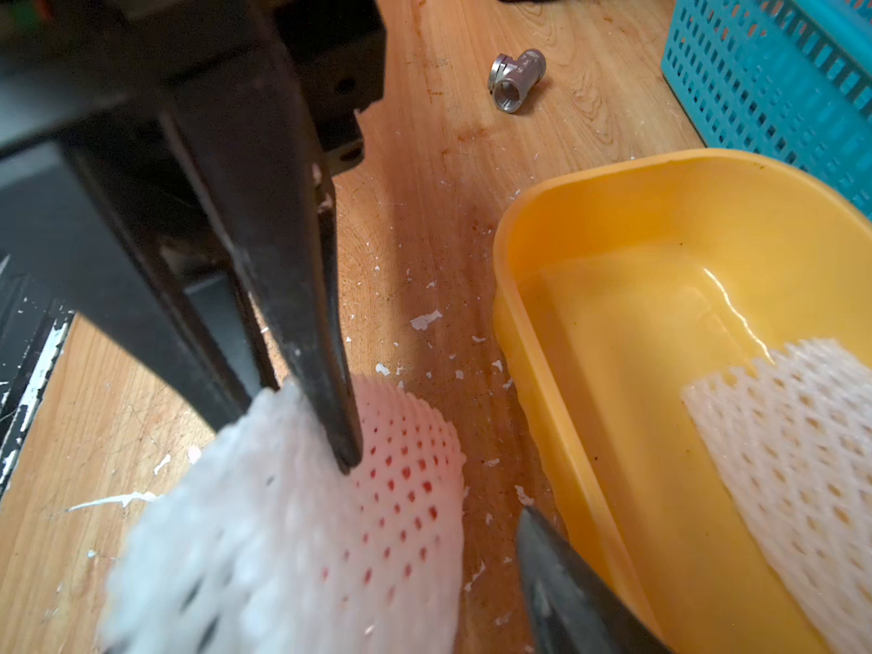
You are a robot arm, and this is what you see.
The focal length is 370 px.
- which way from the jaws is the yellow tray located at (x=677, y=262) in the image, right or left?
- right
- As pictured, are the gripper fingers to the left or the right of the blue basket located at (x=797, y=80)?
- left
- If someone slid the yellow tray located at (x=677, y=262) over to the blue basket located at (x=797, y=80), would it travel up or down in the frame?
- up
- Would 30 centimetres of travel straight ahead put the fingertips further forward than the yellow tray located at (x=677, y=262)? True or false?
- true
